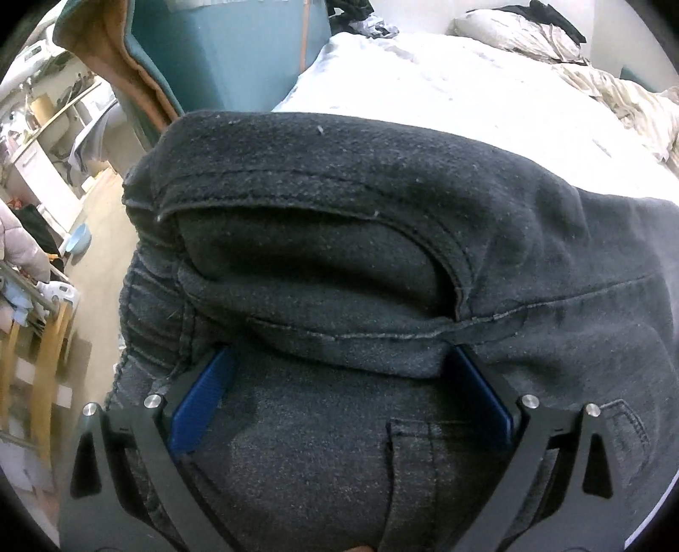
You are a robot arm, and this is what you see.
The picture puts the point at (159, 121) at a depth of 111 mm.
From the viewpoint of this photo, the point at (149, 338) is 92 mm away.
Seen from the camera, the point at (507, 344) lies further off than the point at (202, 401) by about 20 mm.
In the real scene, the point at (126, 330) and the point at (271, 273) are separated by 82 mm, point to point.
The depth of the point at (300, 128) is 67 mm.
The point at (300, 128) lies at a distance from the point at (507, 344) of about 117 mm.
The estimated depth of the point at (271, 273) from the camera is 84 mm.
